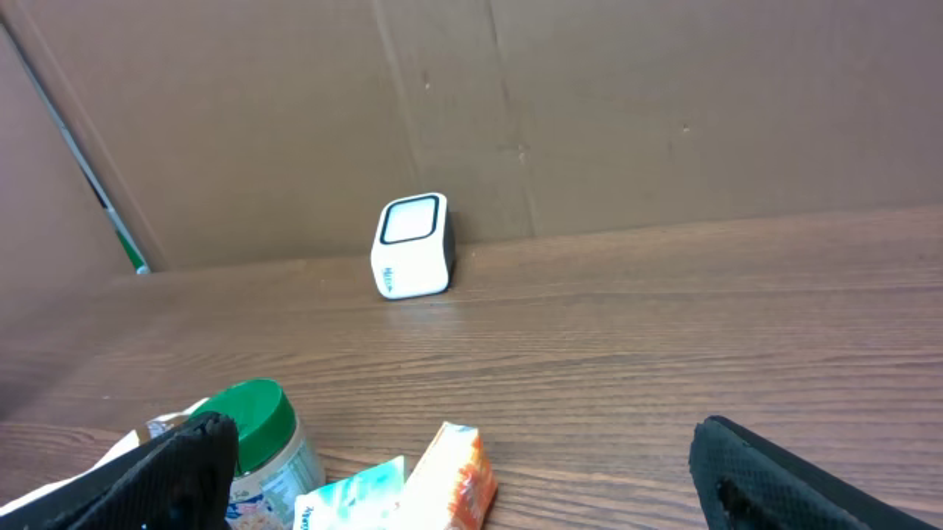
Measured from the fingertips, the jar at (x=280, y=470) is 10 in away.
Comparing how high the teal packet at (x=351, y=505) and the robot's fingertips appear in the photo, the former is lower.
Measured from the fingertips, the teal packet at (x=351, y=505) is 9 in away.
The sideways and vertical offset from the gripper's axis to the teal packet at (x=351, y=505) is 3 in to the left and 7 in down.
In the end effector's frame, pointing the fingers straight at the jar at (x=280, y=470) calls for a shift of 5 in to the left and 6 in down.
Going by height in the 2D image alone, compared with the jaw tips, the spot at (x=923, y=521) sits lower.
